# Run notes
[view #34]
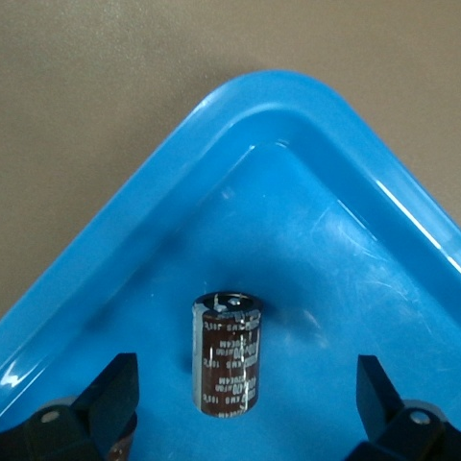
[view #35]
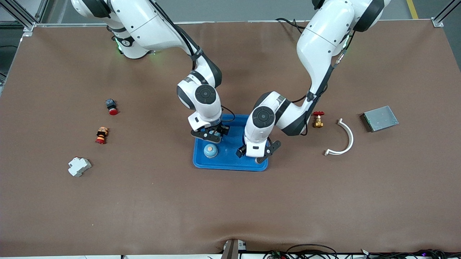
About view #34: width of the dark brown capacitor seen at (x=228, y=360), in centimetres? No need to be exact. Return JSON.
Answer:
{"estimate_cm": 3}
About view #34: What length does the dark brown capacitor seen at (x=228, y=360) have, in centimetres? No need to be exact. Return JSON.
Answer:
{"estimate_cm": 5}
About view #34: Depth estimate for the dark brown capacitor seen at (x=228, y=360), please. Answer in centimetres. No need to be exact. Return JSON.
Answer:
{"estimate_cm": 15}
